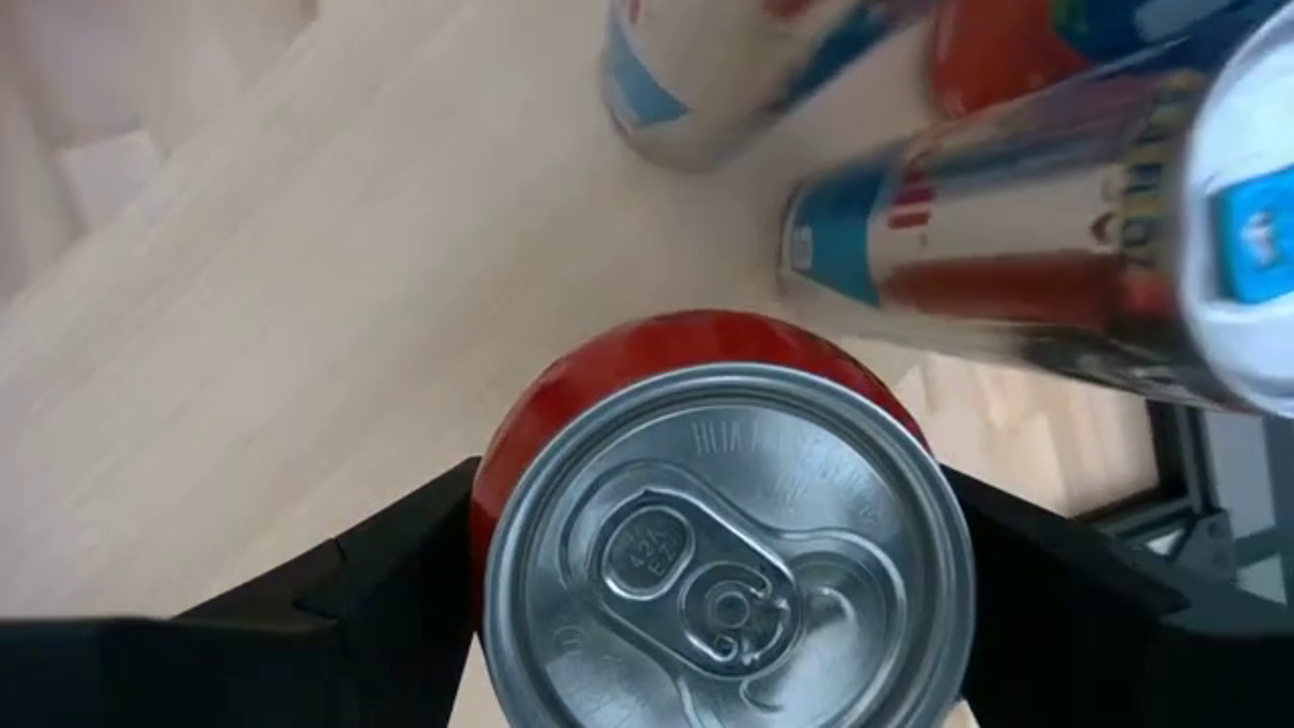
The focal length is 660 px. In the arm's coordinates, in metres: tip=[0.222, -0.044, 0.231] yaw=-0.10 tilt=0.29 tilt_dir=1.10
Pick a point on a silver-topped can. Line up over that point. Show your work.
Silver-topped can: at (712, 61)
Spot straight below the gripper: (704, 479)
Error right in the picture ≈ 0.004 m
Error up in the picture ≈ 0.072 m
Picture right, in the arm's axes = (cos(yaw), sin(yaw)) = (cos(-0.10), sin(-0.10)) = (0.995, -0.100)
Picture up, in the arm's axes = (-sin(yaw), cos(yaw)) = (0.100, 0.995)
Move = error right × picture right + error up × picture up = 0.004 × (0.995, -0.100) + 0.072 × (0.100, 0.995) = (0.011, 0.071) m
Target = tip + move = (0.222, -0.044) + (0.011, 0.071) = (0.233, 0.027) m
Length of the move = √(0.011² + 0.071²) = 0.072 m
Lined up before moving (within 0.02 m)? 0.072 ≥ 0.02, so no
